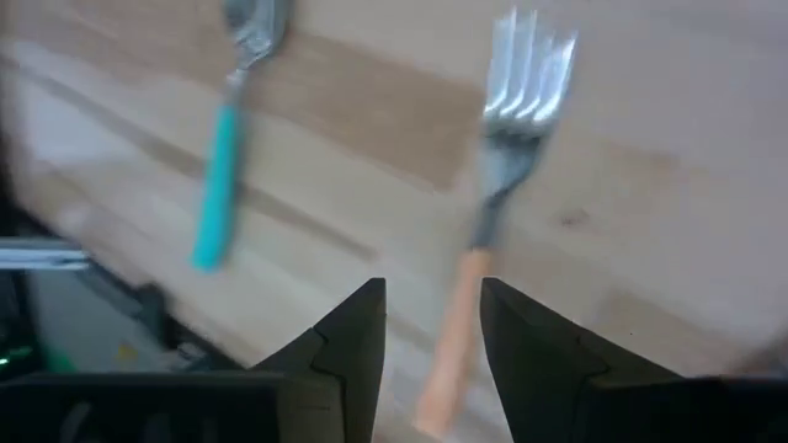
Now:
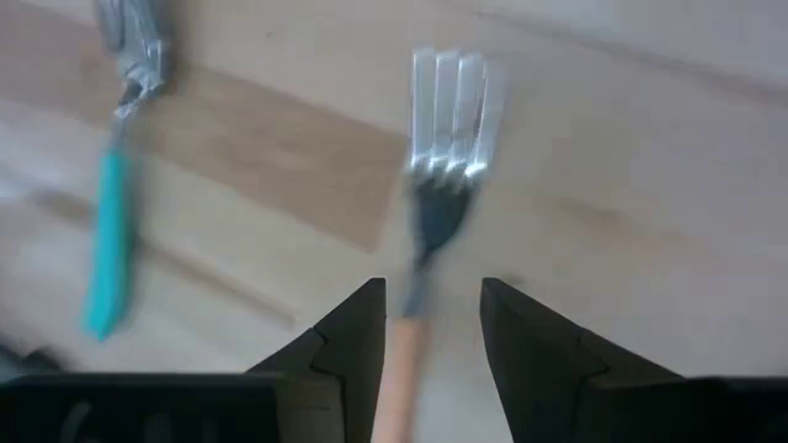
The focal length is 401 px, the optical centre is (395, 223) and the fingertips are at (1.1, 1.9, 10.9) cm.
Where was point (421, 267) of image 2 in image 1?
[492, 207]
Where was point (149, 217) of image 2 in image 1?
[253, 167]
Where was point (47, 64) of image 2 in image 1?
[170, 35]
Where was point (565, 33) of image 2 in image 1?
out of view
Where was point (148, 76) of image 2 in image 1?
[262, 43]
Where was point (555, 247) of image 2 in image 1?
[615, 185]
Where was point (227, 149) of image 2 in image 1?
[324, 106]
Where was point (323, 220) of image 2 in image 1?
[405, 167]
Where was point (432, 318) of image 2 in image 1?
[501, 251]
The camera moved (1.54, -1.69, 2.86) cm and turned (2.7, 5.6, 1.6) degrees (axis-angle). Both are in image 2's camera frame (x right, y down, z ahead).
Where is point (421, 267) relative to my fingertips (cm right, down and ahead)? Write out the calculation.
Same point in image 1: (492, 207)
Lens distortion: small
Corrected for the turn = (492, 207) rotated by (-2.7, -5.6, -1.6) degrees = (451, 224)
Disparity in y = 224 - 267 = -43 px
Pixels from centre = 224 - 223 = 1 px
Depth = (focal length * move down - pixels from centre * move ahead) / disparity = (401 * (-1.69) - 1 * 2.86) / (-43) = (-677.69 - 2.86) / (-43) = -680.55 / (-43) = 15.8 cm
Right of the camera = (x - centre x) * depth / focal length = (421 - 395) * 15.8 / 401 = 1.0 cm
Down from the camera = (y - centre y) * depth / focal length = (267 - 223) * 15.8 / 401 = 1.7 cm
Offset = (right, down, depth) - fingertips = (1.0, 1.7, 15.8) - (1.1, 1.9, 10.9) = (-0.1, -0.2, 4.9) cm
Between the fingers? no
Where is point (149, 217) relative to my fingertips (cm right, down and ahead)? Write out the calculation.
Same point in image 1: (253, 167)
Lens distortion: small
Corrected for the turn = (253, 167) rotated by (-2.7, -5.6, -1.6) degrees = (207, 189)
Disparity in x = 207 - 149 = 58 px
Pixels from centre = 207 - 395 = -188 px
Depth = (focal length * move right - pixels from centre * move ahead) / disparity = (401 * 1.54 - (-188) * 2.86) / 58 = (617.54 - (-537.68)) / 58 = 1155.22 / 58 = 19.9 cm
Right of the camera = (x - centre x) * depth / focal length = (149 - 395) * 19.9 / 401 = -12.2 cm
Down from the camera = (y - centre y) * depth / focal length = (217 - 223) * 19.9 / 401 = -0.3 cm
Offset = (right, down, depth) - fingertips = (-12.2, -0.3, 19.9) - (1.1, 1.9, 10.9) = (-13.3, -2.2, 9.0) cm
Between the fingers? no
